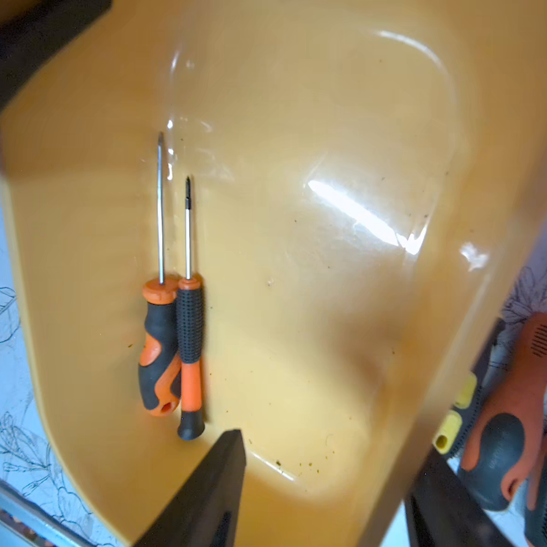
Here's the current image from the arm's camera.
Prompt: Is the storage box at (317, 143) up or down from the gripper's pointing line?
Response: Up

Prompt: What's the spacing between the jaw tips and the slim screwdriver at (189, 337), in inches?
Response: About 4.2 inches

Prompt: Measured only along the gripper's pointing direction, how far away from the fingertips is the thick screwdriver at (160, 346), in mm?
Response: About 72 millimetres

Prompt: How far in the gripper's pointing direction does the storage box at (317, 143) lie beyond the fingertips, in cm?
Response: About 7.7 centimetres

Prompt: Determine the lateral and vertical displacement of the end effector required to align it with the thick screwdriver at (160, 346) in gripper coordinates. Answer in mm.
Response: Left 89 millimetres, down 22 millimetres

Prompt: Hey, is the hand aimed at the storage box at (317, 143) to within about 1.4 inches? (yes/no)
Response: No

